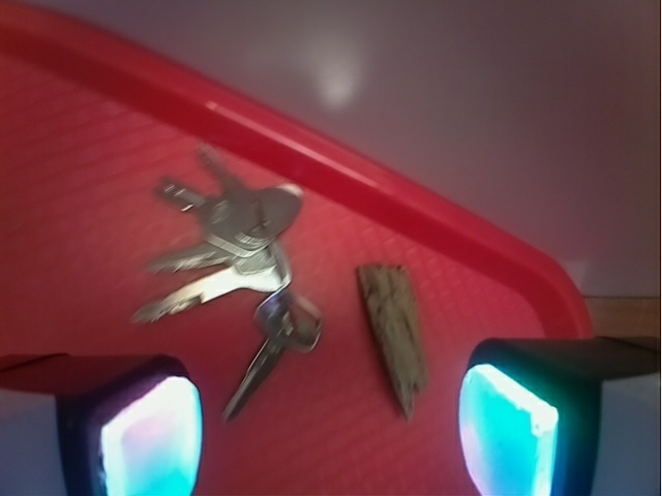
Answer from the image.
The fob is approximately 0.021 meters in width.
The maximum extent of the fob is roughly 0.062 meters.
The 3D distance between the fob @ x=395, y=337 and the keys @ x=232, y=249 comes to 0.080 meters.
